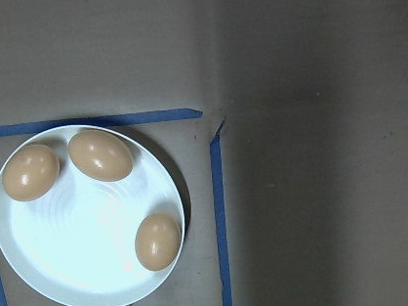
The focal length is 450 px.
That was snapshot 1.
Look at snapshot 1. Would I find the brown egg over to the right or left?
Left.
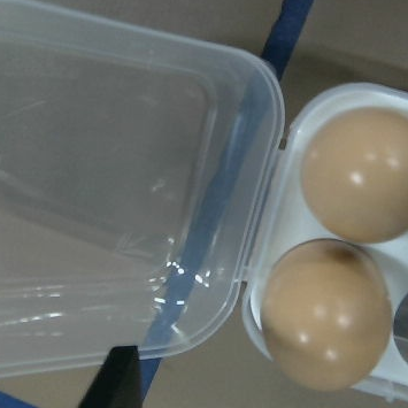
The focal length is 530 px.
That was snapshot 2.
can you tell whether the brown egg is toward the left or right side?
Right.
